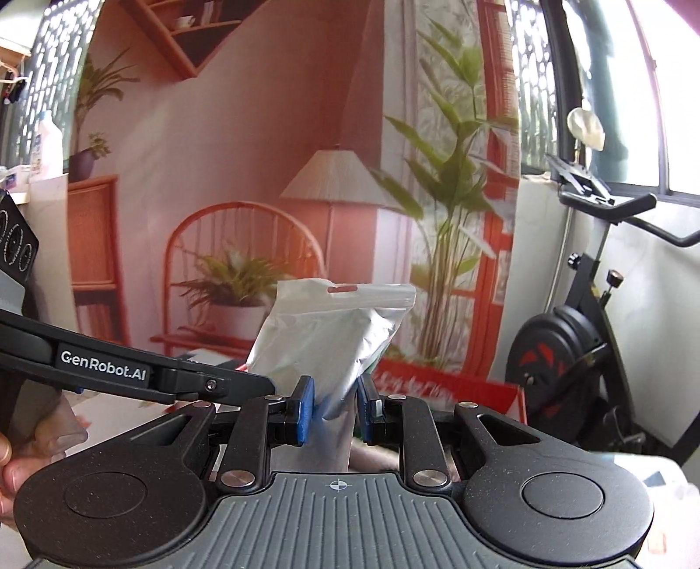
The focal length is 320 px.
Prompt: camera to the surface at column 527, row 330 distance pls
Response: 1021 millimetres

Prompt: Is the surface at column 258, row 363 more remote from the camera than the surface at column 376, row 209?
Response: No

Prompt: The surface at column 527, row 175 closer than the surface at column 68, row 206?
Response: No

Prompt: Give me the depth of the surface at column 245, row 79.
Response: 617 millimetres

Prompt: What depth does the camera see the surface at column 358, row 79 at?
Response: 637 millimetres

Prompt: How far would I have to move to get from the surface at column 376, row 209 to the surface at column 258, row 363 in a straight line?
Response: 628 millimetres

